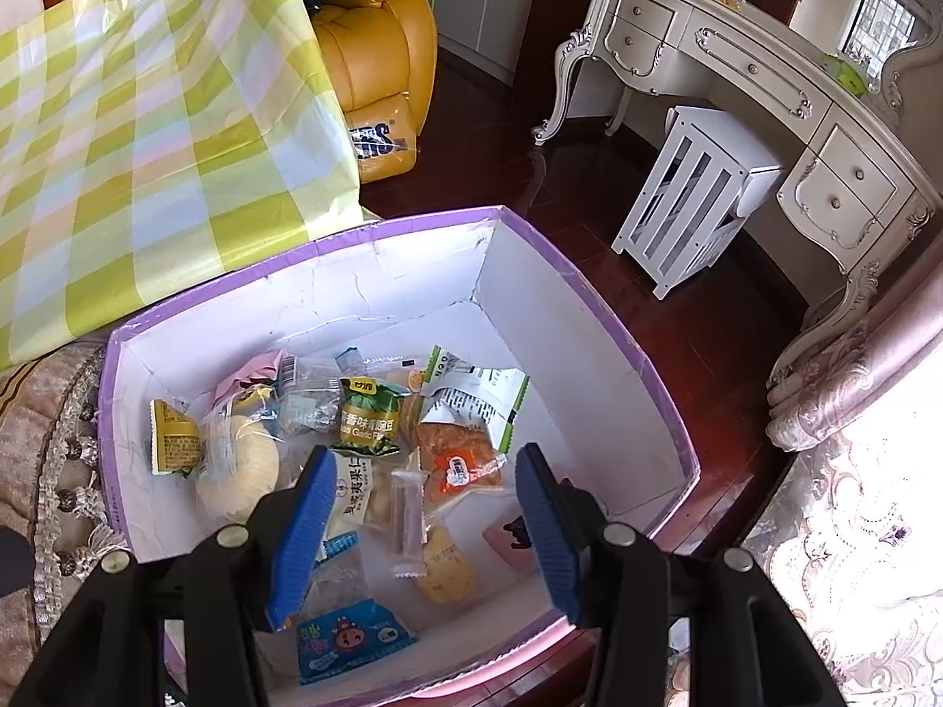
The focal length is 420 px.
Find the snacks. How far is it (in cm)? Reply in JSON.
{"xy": [361, 449], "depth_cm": 27.6}
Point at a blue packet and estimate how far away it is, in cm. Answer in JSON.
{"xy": [354, 643], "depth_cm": 20.5}
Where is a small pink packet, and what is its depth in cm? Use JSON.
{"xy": [508, 537], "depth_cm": 27.3}
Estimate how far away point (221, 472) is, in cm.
23.5
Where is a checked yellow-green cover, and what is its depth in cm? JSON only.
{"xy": [108, 175], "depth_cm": 25.7}
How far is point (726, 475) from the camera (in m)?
0.809
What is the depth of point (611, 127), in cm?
148.4
